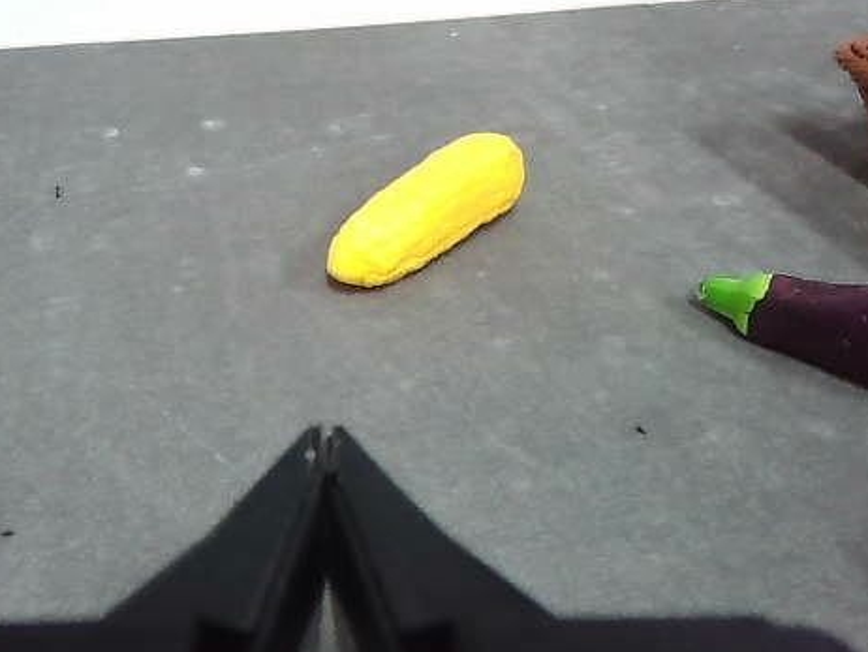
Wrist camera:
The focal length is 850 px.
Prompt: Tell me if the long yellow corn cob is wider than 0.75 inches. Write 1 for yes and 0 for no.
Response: 1

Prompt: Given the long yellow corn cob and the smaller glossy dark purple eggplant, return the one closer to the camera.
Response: smaller glossy dark purple eggplant

